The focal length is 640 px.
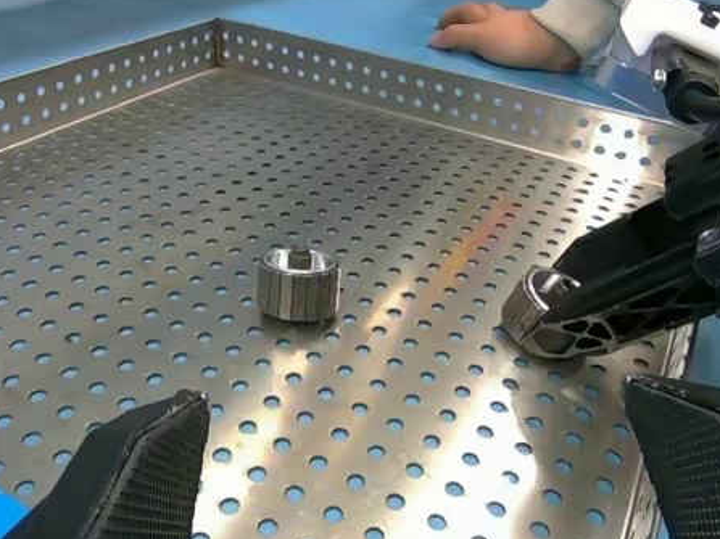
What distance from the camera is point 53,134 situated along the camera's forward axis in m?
0.404

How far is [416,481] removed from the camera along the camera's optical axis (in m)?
0.207

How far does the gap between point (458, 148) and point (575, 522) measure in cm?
28.5

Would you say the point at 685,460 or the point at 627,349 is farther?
the point at 627,349

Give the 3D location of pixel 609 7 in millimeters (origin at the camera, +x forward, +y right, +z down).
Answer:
(517, 197, -208)

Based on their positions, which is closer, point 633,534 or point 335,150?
point 633,534

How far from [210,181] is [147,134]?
0.249 feet

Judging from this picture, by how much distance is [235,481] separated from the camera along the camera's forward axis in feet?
0.656

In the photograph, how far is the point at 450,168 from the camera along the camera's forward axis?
40.7cm

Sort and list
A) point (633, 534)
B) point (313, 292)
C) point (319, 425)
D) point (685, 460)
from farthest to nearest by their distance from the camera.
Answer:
point (313, 292) > point (319, 425) > point (633, 534) > point (685, 460)

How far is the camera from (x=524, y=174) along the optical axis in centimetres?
40.8

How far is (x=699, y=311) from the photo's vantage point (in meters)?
0.213

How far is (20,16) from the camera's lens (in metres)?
0.602

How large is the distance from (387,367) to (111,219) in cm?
16.7

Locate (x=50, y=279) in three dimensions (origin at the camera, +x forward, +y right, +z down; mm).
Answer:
(279, -137, 4)

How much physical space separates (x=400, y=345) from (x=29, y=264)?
0.565 feet

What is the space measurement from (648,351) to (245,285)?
0.178 metres

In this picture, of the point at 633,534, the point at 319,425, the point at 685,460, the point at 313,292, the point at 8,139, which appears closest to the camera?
the point at 685,460

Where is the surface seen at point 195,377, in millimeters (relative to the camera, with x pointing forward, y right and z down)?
(237, -62, 41)

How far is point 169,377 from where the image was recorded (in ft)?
0.774

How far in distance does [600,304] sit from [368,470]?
0.102 meters

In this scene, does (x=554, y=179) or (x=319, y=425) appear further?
(x=554, y=179)

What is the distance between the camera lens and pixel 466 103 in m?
0.453
